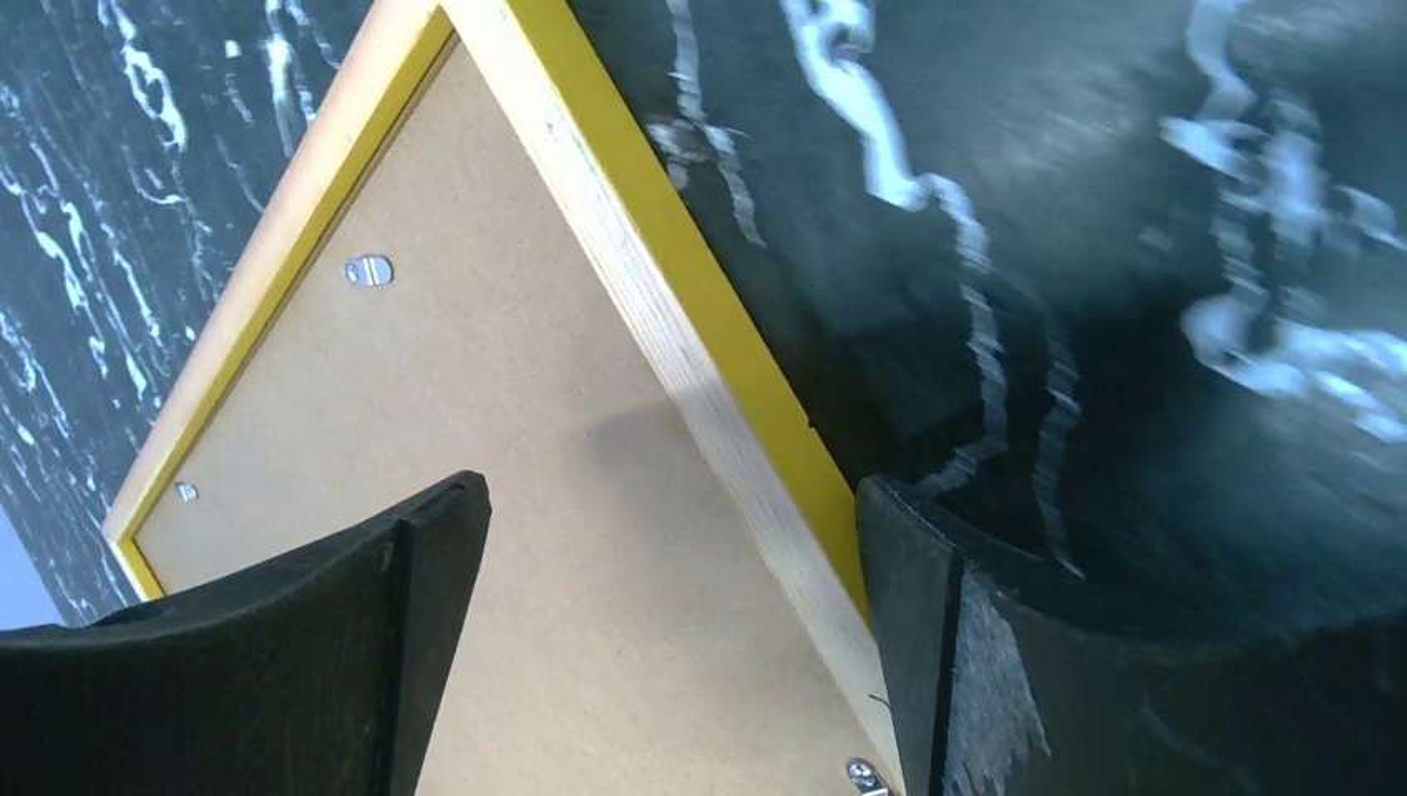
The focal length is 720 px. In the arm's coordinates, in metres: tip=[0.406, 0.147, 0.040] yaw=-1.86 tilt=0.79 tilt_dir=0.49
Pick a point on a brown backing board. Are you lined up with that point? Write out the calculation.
Brown backing board: at (642, 680)
Spot straight below the gripper: (727, 453)
Error right in the image ≈ -0.029 m
Error up in the image ≈ -0.079 m
Image right, in the arm's axes = (cos(yaw), sin(yaw)) = (cos(-1.86), sin(-1.86)) = (-0.285, -0.958)
Image up, in the arm's axes = (-sin(yaw), cos(yaw)) = (0.958, -0.285)
Move = error right · image right + error up · image up = -0.029 · (-0.285, -0.958) + (-0.079) · (0.958, -0.285) = (-0.067, 0.050) m
Target = tip + move = (0.406, 0.147) + (-0.067, 0.050) = (0.339, 0.197) m
Length of the move = √((-0.067)² + 0.050²) = 0.084 m
Lined up (within 0.02 m)? 0.084 ≥ 0.02, so no
